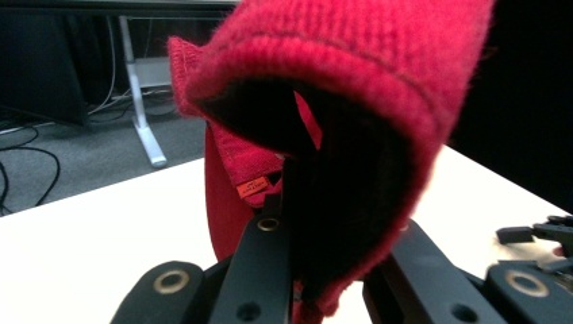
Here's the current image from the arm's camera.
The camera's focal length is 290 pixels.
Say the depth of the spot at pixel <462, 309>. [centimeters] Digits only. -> 5.1
